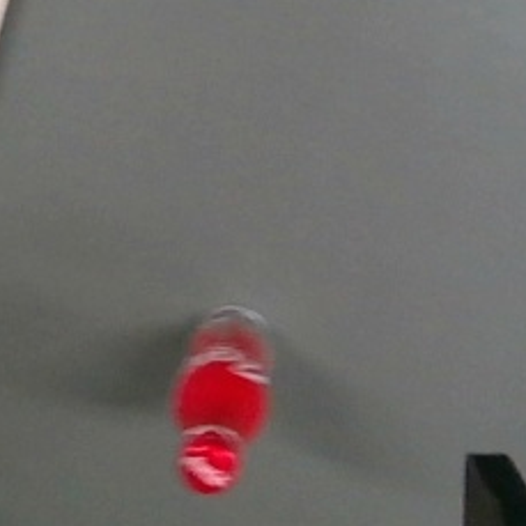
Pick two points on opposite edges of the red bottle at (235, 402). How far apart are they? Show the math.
Real size ≈ 5.4 cm
Edges: (173, 399), (269, 404)
Apparent size = sqrt((269 - 173)^2 + (404 - 399)^2) = 96 px
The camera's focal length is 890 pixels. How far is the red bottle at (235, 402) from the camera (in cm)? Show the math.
Depth = focal length * real size / apparent size = 890 * 5.4 / 96 = 50.1 cm
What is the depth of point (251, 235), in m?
0.60
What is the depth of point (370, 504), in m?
0.63
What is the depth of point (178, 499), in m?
0.63
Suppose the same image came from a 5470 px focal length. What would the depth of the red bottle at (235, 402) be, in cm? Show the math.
Depth = focal length * real size / apparent size = 5470 * 5.4 / 96 = 307.7 cm
